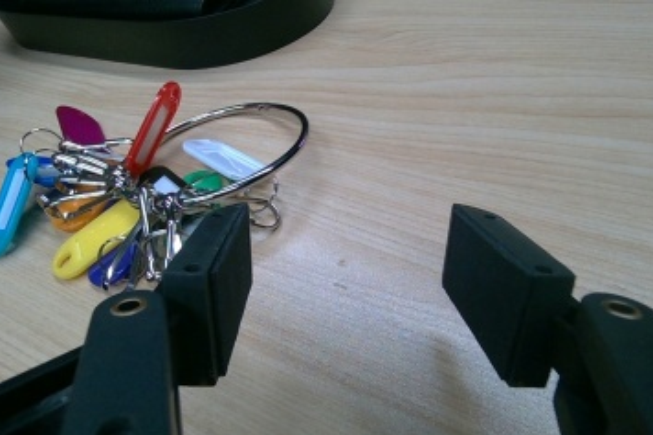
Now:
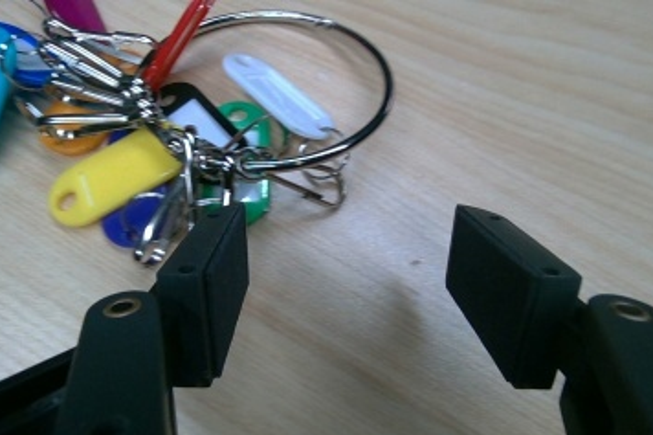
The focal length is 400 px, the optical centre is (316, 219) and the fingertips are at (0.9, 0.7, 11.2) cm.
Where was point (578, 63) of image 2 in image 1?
[483, 88]
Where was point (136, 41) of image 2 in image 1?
[121, 143]
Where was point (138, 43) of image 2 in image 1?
[122, 144]
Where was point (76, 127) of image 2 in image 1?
[75, 207]
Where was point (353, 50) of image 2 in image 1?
[289, 120]
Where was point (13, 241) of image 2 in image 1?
[24, 297]
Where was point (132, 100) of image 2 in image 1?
[112, 177]
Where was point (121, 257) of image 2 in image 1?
[101, 296]
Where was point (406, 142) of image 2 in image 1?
[333, 173]
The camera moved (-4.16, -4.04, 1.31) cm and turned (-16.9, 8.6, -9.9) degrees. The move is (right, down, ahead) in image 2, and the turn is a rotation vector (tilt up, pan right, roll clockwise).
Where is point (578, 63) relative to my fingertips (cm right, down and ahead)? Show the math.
In image 1: (483, 88)
Lens distortion: small
Without the rotation = (483, 88) rotated by (16.9, -8.6, 9.9) degrees = (466, -17)
Disparity in x = 466 - 578 = -112 px
Pixels from centre = 466 - 316 = 150 px
Depth = (focal length · move right - pixels from centre · move ahead) / disparity = (400 · (-4.16) - 150 · 1.31) / (-112) = (-1664 - 196.5) / (-112) = -1860.5 / (-112) = 16.6 cm
Right of the camera ≈ 11.0 cm
Down from the camera ≈ -6.6 cm
Offset = (right, down, depth) - fingertips = (11.0, -6.6, 16.6) - (0.9, 0.7, 11.2) = (10.1, -7.3, 5.4) cm
Is that point where the fingertips would close? no
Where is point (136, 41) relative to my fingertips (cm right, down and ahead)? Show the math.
In image 1: (121, 143)
Lens distortion: small
Without the rotation = (121, 143) rotated by (16.9, -8.6, 9.9) degrees = (39, -53)
Disparity in x = 39 - 136 = -97 px
Pixels from centre = 39 - 316 = -277 px
Depth = (focal length · move right - pixels from centre · move ahead) / disparity = (400 · (-4.16) - (-277) · 1.31) / (-97) = (-1664 - (-362.87)) / (-97) = -1301.13 / (-97) = 13.4 cm
Right of the camera = (x - centre x) · depth / focal length = (136 - 316) · 13.4 / 400 = -6.0 cm
Down from the camera = (y - centre y) · depth / focal length = (41 - 219) · 13.4 / 400 = -6.0 cm
Offset = (right, down, depth) - fingertips = (-6.0, -6.0, 13.4) - (0.9, 0.7, 11.2) = (-6.9, -6.7, 2.2) cm
Is that point where the fingertips would close? no
